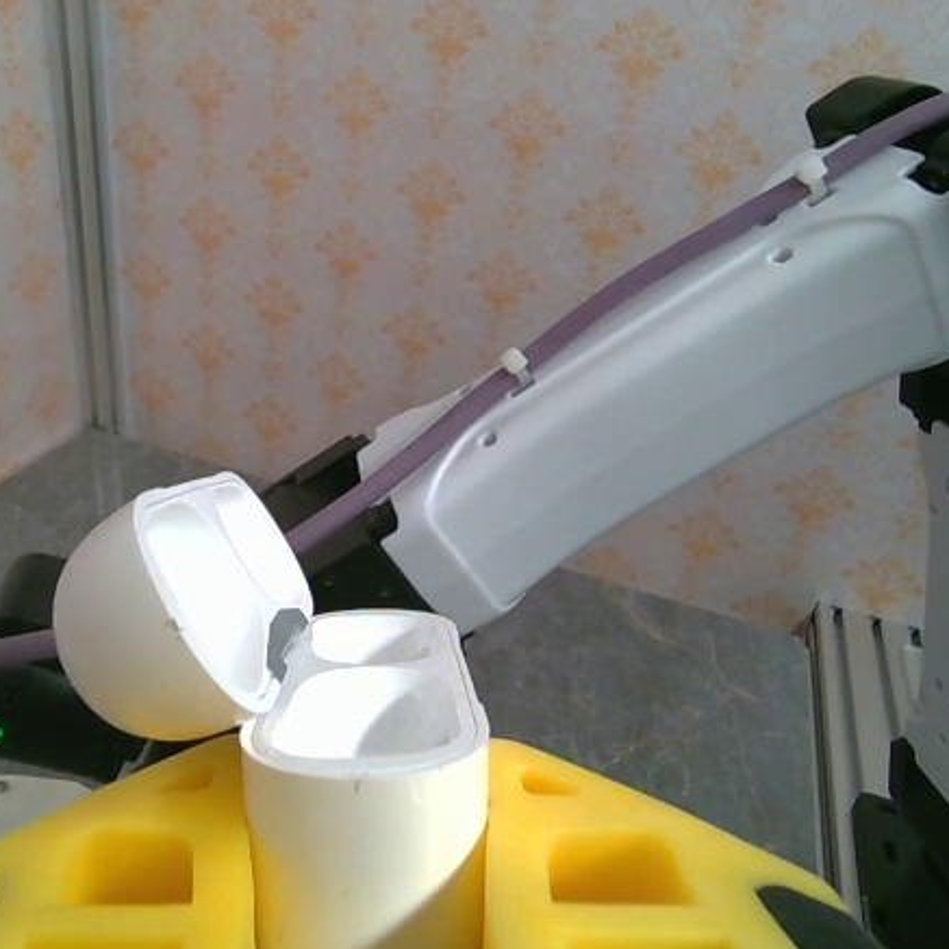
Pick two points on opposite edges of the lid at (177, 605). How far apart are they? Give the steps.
Real size: about 1.9 cm
Opposite edges: (127, 506), (236, 723)
Size in pixels = sqrt((236 - 127)^2 + (723 - 506)^2) = 243 px
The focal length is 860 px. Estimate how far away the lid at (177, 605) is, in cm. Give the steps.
Depth = focal length * real size / size in pixels = 860 * 1.9 / 243 = 6.7 cm
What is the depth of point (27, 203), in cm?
76.8
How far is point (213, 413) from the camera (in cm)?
88.8
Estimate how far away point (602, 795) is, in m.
0.074
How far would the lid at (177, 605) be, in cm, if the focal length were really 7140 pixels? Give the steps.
Depth = focal length * real size / size in pixels = 7140 * 1.9 / 243 = 55.8 cm
